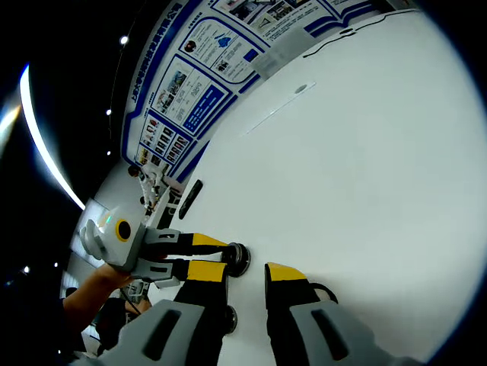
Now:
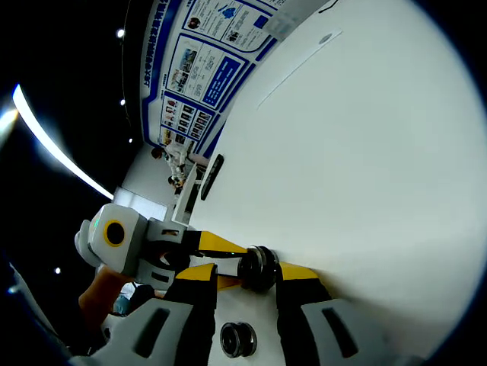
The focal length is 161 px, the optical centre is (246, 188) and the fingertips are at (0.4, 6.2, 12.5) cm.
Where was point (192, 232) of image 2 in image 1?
[186, 234]
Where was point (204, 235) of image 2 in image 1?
[196, 236]
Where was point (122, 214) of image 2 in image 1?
[129, 215]
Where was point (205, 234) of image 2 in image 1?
[196, 235]
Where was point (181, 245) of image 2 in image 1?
[177, 244]
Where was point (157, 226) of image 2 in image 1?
[154, 232]
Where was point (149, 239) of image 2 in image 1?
[147, 242]
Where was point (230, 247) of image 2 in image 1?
[215, 242]
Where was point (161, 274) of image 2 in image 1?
[160, 267]
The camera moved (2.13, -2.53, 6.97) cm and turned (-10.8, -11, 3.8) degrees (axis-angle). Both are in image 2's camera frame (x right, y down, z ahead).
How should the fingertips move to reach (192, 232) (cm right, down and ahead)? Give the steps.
In image 1: (186, 234)
Lens distortion: small
With the camera's turn undone = (186, 234) rotated by (10.8, 11, -3.8) degrees = (223, 204)
Shift in x = 223 - 192 = 31 px
Pixels from centre = 223 - 246 = -23 px
Depth = (focal length * move right - pixels from centre * move ahead) / shift = (161 * 2.13 - (-23) * 6.97) / 31 = (342.93 - (-160.31)) / 31 = 503.24 / 31 = 16.2 cm
Right of the camera ≈ -5.8 cm
Down from the camera ≈ 4.6 cm
Offset = (right, down, depth) - fingertips = (-5.8, 4.6, 16.2) - (0.4, 6.2, 12.5) = (-6.2, -1.6, 3.7) cm
Between the fingers? no
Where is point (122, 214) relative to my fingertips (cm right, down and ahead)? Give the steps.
In image 1: (129, 215)
Lens distortion: too large to triangulate
Depth by eye ≈ 13.6 cm
Right of the camera ≈ -13.6 cm
Down from the camera ≈ 2.8 cm
Offset = (right, down, depth) - fingertips = (-13.6, 2.8, 13.6) - (0.4, 6.2, 12.5) = (-14.0, -3.4, 1.1) cm
Between the fingers? no
